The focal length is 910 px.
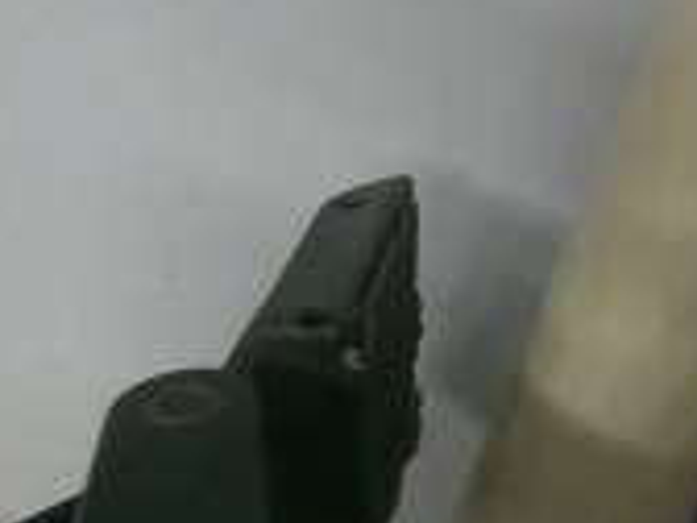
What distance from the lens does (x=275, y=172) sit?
0.13 m

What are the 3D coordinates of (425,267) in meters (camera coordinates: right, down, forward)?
(0.011, 0.001, 0.122)

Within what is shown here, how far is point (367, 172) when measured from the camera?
0.13m

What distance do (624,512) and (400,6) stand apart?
81 millimetres

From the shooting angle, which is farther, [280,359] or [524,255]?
[524,255]

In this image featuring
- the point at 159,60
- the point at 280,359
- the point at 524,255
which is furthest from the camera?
the point at 159,60

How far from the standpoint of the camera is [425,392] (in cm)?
11.9

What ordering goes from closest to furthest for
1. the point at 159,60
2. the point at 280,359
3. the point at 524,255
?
the point at 280,359, the point at 524,255, the point at 159,60

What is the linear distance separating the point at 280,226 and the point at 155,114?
2.7 cm

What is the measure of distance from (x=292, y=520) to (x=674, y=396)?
0.110 feet

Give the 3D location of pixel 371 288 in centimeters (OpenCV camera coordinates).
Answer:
(0.2, 0.2, 8.0)

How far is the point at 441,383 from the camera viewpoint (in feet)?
0.39

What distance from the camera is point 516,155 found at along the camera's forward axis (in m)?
0.12

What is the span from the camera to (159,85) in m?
0.14

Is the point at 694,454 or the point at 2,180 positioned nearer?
the point at 694,454

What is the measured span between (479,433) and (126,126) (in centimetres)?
6.8

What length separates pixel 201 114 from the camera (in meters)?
0.14

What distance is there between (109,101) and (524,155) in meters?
0.06

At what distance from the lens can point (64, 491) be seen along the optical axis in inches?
5.11

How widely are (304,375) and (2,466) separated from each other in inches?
3.00

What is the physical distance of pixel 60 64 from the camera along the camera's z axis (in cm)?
14.4

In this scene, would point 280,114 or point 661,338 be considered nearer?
point 661,338

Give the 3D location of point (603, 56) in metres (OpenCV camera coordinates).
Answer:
(0.035, -0.028, 0.120)
